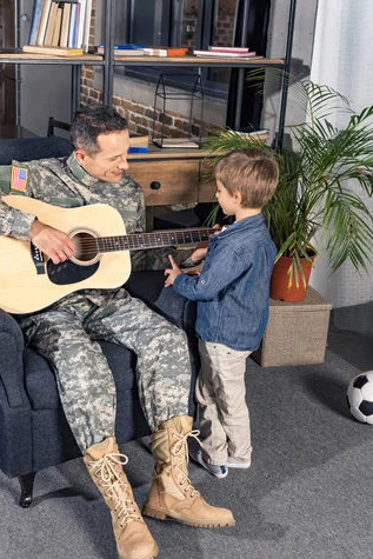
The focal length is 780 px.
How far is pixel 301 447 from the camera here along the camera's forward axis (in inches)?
107

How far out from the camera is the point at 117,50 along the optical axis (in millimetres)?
3401

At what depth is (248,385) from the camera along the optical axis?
3148mm

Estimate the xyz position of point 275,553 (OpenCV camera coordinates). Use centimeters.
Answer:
(25, 76, 218)

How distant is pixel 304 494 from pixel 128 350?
0.71 meters

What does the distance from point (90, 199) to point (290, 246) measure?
98 centimetres

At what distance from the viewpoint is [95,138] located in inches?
99.3

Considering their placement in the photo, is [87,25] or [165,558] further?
[87,25]

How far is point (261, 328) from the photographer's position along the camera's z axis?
2462mm

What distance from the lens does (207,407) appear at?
2560 millimetres

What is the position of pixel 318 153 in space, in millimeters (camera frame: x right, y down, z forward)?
(532, -508, 3140)

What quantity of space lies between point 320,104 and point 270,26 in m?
0.57

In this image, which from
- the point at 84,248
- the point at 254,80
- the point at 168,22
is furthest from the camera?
the point at 168,22

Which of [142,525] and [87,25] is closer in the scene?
[142,525]

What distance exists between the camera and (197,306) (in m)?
2.54

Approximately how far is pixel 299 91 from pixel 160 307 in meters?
1.67

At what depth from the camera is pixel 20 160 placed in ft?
9.23

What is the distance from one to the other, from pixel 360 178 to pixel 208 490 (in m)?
1.43

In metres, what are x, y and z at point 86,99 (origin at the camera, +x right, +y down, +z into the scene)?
(-0.85, -1.52, 6.54)

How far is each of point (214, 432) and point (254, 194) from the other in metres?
0.79

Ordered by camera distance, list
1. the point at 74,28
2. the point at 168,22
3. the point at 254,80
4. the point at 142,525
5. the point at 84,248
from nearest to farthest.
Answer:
the point at 142,525, the point at 84,248, the point at 74,28, the point at 254,80, the point at 168,22

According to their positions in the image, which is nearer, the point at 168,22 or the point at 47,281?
the point at 47,281

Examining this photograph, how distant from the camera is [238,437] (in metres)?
2.53
